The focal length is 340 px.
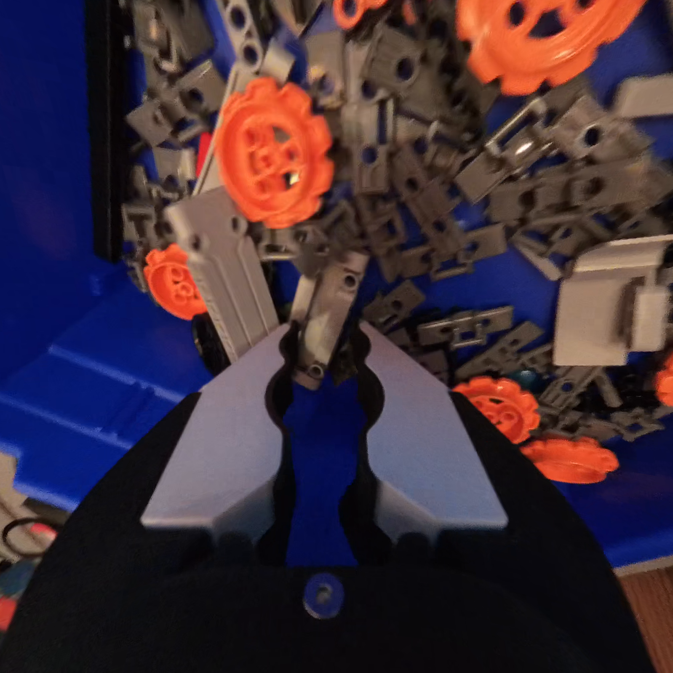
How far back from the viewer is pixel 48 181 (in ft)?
0.368

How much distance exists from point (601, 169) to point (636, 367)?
3.68 inches

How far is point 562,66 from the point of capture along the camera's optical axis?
0.299 feet

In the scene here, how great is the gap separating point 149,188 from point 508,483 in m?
0.157

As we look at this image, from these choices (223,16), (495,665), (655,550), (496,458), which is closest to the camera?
(495,665)

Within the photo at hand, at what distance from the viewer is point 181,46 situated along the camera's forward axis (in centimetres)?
10.5

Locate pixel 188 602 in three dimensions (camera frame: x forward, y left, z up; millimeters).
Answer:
(45, 21, -38)

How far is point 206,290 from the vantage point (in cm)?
11.2

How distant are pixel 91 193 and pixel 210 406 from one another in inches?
4.06

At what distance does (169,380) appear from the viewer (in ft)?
0.490

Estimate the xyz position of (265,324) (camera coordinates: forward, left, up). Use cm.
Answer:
(13.0, 2.8, 0.3)

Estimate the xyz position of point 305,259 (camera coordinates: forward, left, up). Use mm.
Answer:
(123, 11, 26)

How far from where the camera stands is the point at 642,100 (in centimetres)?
9.5

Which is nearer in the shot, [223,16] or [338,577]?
[338,577]

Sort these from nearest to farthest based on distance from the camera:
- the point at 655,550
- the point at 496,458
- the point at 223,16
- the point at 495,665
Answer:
the point at 495,665, the point at 496,458, the point at 223,16, the point at 655,550

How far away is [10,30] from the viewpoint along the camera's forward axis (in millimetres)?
88

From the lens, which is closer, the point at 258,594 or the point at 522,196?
the point at 258,594

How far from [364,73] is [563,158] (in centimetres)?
6.4

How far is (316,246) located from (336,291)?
0.019 meters

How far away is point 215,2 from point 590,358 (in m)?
0.176

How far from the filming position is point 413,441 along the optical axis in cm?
7.7

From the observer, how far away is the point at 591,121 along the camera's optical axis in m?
0.099

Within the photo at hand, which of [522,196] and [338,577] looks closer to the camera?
[338,577]
